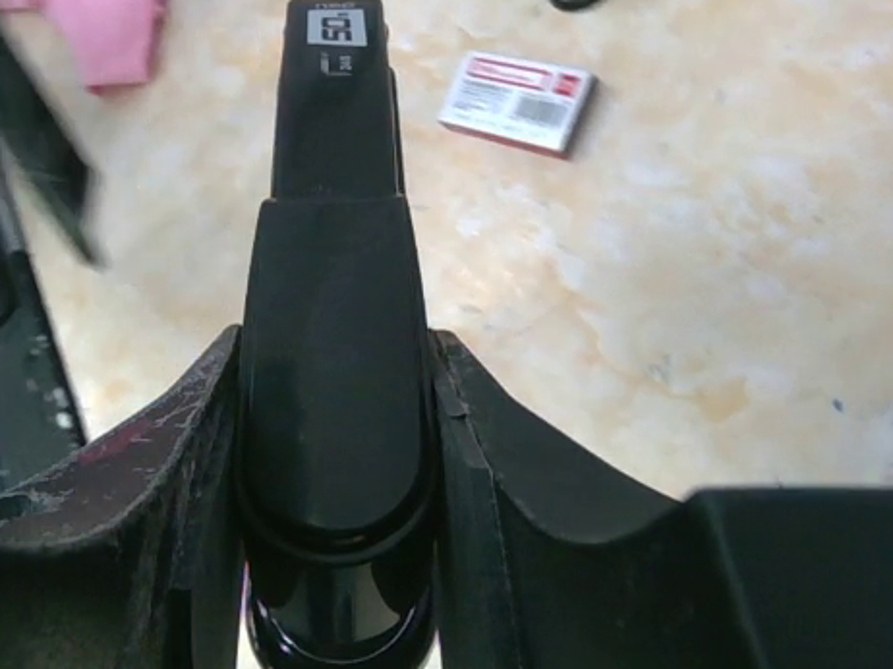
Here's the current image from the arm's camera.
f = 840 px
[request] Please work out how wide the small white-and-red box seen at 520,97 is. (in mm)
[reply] About 42mm.
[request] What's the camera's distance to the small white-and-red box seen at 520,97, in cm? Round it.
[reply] Approximately 39cm.
